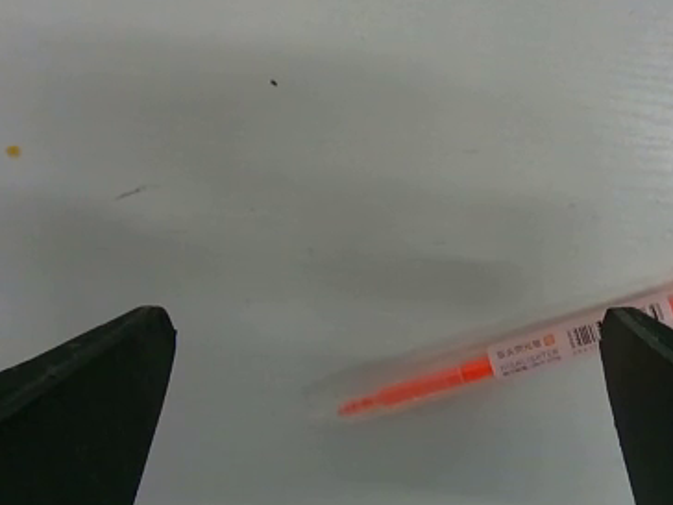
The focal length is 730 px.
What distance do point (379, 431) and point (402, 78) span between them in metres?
0.098

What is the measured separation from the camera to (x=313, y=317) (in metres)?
0.206

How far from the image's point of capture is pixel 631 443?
0.127 meters

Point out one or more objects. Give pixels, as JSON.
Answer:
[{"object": "pen", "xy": [592, 339]}]

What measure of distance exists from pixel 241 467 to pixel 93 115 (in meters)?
0.111

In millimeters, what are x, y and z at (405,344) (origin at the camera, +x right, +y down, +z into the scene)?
(20, 26, 200)

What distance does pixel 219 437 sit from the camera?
22.0cm

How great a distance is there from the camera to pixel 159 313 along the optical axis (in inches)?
5.94

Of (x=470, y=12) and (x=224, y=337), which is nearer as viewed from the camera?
(x=470, y=12)

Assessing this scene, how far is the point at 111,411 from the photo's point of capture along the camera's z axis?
126 millimetres

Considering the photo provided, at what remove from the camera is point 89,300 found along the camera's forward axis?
0.735 feet

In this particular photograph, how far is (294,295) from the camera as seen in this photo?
0.207 m

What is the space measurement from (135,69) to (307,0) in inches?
2.10

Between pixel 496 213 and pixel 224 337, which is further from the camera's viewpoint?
pixel 224 337

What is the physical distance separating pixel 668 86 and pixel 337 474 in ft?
0.460

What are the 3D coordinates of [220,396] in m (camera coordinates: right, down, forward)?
(-0.033, 0.042, 0.217)

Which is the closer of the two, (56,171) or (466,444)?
(466,444)

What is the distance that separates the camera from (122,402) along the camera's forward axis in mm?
131
